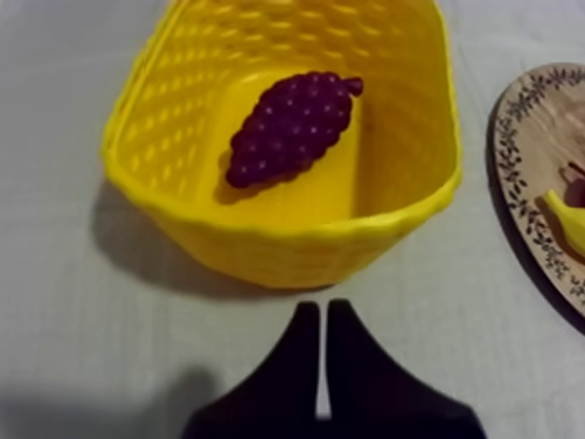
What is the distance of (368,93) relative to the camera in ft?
1.25

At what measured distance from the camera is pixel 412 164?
0.29 m

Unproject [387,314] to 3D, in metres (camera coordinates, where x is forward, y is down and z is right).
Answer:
(0.301, 0.065, 0.065)

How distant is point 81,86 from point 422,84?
1.037 ft

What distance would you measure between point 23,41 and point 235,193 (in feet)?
1.15

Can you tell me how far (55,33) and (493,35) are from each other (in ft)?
1.65

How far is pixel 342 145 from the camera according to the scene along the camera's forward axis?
0.36m

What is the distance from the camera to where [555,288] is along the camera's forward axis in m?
0.31

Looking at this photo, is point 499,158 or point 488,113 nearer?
point 499,158

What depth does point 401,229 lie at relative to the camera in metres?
0.21

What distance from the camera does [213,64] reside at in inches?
14.16

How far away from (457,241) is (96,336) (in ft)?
0.90

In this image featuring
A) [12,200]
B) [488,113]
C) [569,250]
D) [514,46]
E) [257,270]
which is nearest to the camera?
[257,270]

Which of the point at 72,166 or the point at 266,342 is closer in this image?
the point at 266,342

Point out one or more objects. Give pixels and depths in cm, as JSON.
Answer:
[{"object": "yellow basket", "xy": [281, 241], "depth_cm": 20.4}]

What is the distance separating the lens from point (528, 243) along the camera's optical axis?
31.1 cm

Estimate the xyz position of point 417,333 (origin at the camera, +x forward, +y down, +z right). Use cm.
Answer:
(29.4, 7.8, 8.5)

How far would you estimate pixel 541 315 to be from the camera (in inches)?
11.75
